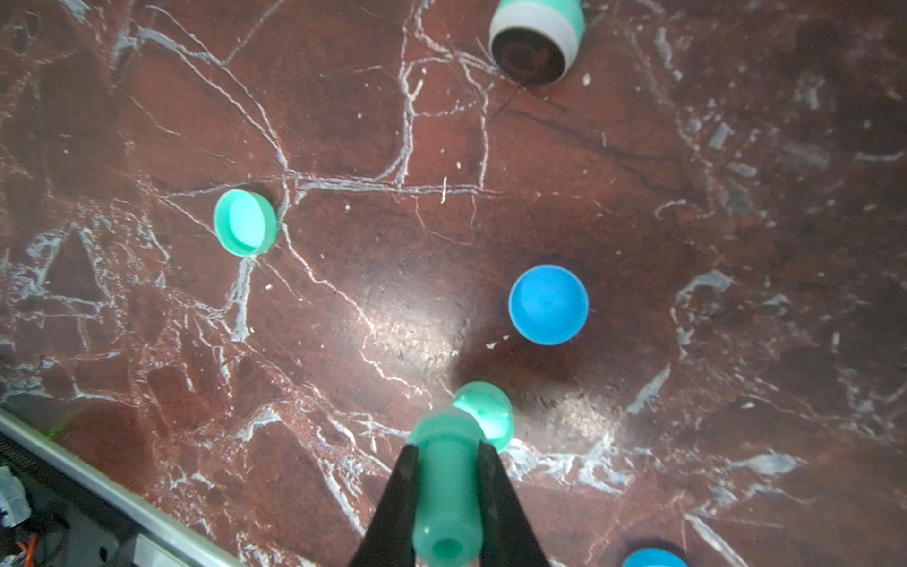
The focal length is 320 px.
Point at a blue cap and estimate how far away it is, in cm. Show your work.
Position in the image: (549, 304)
Edges: (520, 333), (577, 277)
Span in pixels = √((577 − 520)² + (333 − 277)²) = 80 px
Actual span ≈ 2.7 cm
Distance = focal length × actual span ÷ span in pixels = 320 × 2.7 ÷ 80 = 10.8 cm
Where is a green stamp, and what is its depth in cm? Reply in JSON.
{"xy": [446, 495], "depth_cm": 7.6}
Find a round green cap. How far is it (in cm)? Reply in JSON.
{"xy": [492, 415], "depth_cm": 12.6}
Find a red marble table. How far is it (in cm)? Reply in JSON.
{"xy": [687, 221], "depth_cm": 10.5}
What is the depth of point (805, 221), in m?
0.10
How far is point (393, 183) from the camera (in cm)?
12.7
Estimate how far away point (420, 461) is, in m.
0.09
